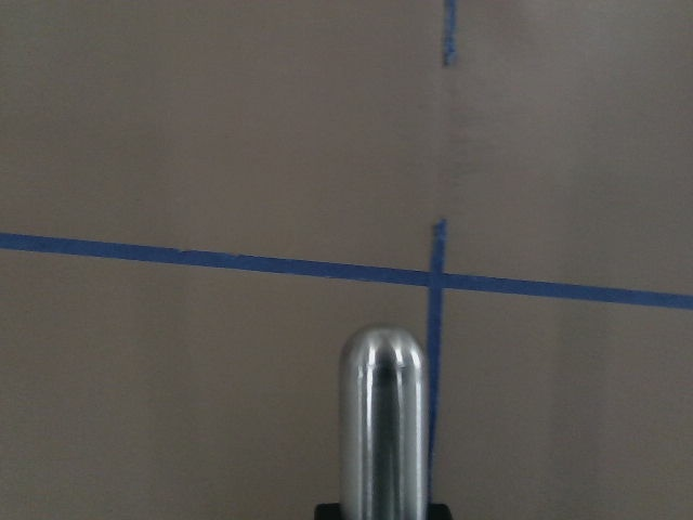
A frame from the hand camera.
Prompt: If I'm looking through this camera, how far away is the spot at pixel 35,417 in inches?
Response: 12.2 inches

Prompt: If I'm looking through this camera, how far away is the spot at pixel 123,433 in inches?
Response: 12.3 inches

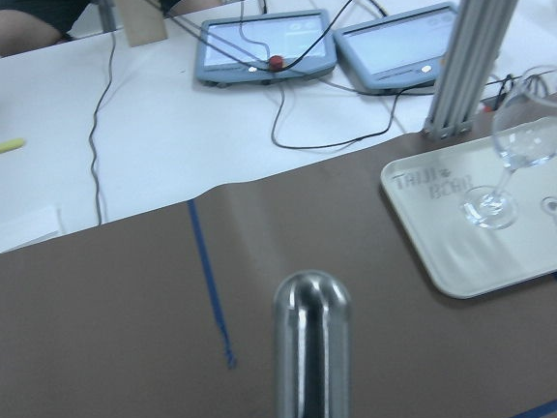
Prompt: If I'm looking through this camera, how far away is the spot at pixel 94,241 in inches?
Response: 24.1 inches

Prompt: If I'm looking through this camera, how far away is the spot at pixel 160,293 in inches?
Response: 21.9 inches

